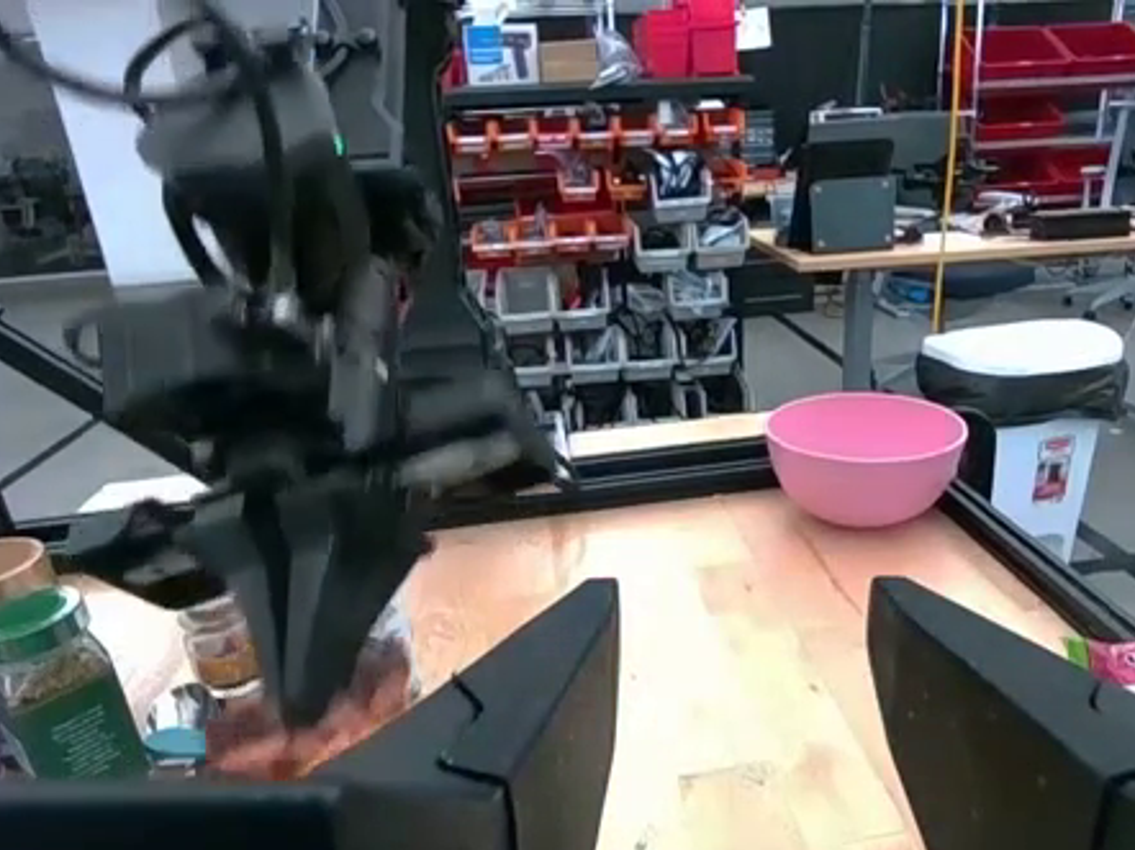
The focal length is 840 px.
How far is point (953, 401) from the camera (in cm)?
189.5
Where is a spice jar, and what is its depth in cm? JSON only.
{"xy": [37, 653], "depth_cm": 36.1}
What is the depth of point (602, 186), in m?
2.162
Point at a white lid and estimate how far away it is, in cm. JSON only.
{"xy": [1031, 347], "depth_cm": 189.8}
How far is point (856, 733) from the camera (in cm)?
42.5
